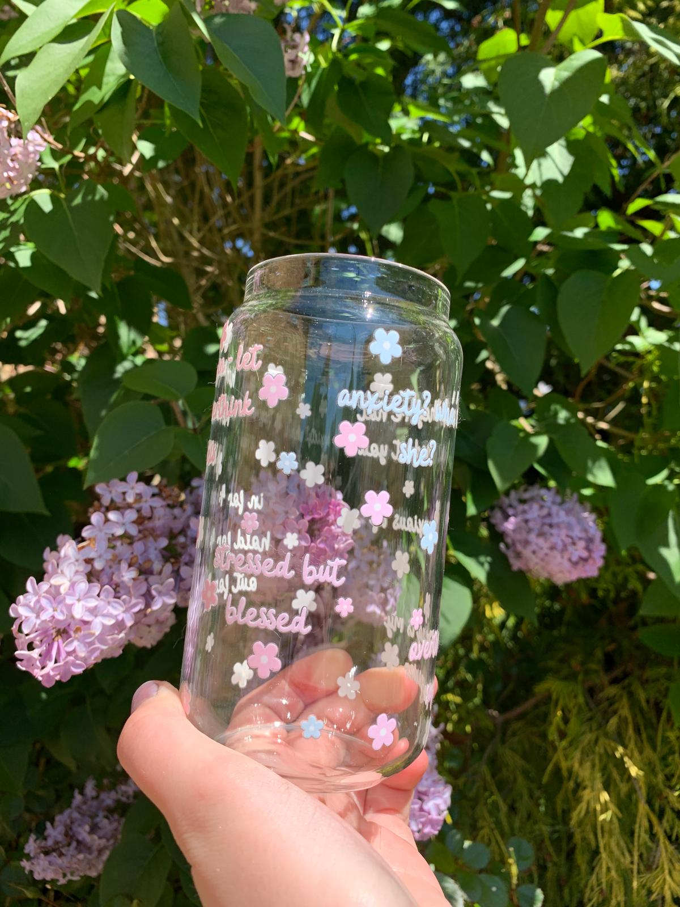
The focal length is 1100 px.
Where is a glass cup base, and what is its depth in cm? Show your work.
Pixel: (308, 757)
Edges: (217, 737), (390, 774)
Apparent span = √((390 - 217)² + (774 - 737)²) = 177 px
Actual span ≈ 4.7 cm
Distance from the camera = focal length × actual span / apparent span = 1100 × 4.7 / 177 = 29.2 cm
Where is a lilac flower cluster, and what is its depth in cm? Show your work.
Pixel: (110, 580)
Edges: (28, 670), (199, 480)
Apparent span = √((199 - 28)² + (670 - 480)²) = 256 px
Actual span ≈ 8.4 cm
Distance from the camera = focal length × actual span / apparent span = 1100 × 8.4 / 256 = 36.1 cm
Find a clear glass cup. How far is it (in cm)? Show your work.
Pixel: (326, 519)
Edges: (304, 787), (347, 258)
Apparent span = √((347 - 304)² + (787 - 258)²) = 531 px
Actual span ≈ 14.7 cm
Distance from the camera = focal length × actual span / apparent span = 1100 × 14.7 / 531 = 30.5 cm
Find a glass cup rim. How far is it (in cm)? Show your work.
Pixel: (349, 258)
Edges: (253, 265), (447, 287)
Apparent span = √((447 - 253)² + (287 - 265)²) = 195 px
Actual span ≈ 5.3 cm
Distance from the camera = focal length × actual span / apparent span = 1100 × 5.3 / 195 = 29.9 cm
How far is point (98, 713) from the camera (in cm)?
45.0
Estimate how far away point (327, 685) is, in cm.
29.7
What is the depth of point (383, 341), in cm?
30.1
